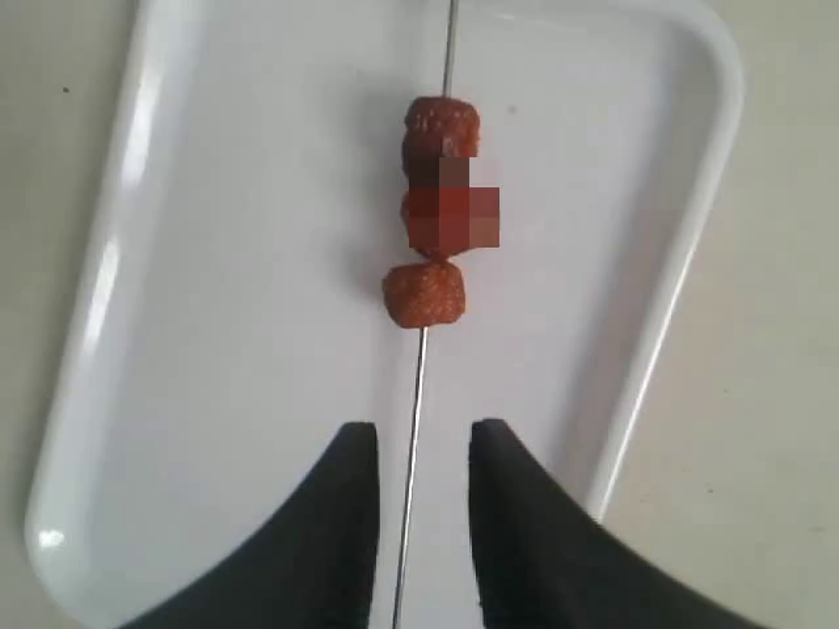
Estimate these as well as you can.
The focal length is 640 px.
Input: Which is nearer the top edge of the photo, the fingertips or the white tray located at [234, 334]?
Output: the white tray located at [234, 334]
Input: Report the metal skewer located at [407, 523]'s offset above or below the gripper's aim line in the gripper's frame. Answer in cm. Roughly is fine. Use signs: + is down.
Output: 8
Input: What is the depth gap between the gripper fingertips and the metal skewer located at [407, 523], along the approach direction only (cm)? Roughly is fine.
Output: 8
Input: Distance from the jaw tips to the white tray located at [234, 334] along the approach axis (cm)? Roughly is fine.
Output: 11
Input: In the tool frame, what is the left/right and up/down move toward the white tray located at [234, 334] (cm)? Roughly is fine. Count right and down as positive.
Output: [-7, 2]
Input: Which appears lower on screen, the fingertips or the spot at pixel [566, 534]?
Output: the spot at pixel [566, 534]
